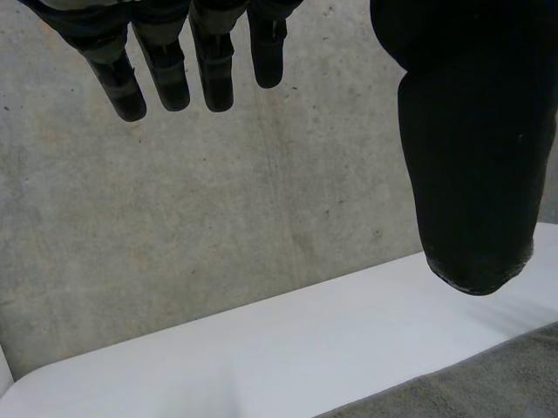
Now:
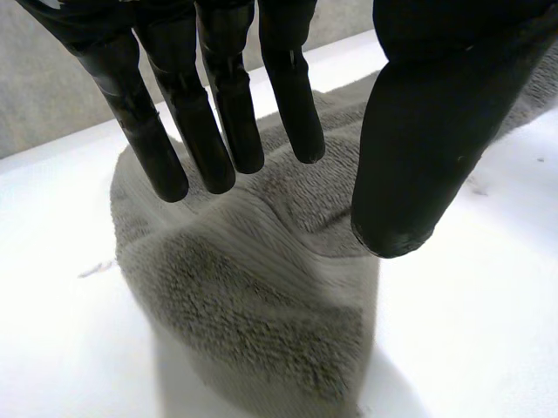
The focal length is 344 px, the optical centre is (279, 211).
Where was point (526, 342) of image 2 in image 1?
out of view
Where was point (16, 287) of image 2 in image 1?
out of view
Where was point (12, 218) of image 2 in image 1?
out of view
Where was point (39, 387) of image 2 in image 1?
out of view
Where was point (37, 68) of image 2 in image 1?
[102, 280]
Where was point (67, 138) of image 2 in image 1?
[111, 352]
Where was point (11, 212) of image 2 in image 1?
out of view
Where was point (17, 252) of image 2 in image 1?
out of view
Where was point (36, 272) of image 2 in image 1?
out of view
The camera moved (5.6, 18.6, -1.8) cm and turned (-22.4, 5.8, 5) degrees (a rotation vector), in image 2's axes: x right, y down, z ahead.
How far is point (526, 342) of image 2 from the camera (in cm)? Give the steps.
Match in image 1: out of view, so can't triangulate
Depth by eye ≈ 16.0 cm
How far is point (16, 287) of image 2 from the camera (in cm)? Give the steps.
Match in image 1: out of view, so can't triangulate
Depth by eye ≈ 26.7 cm
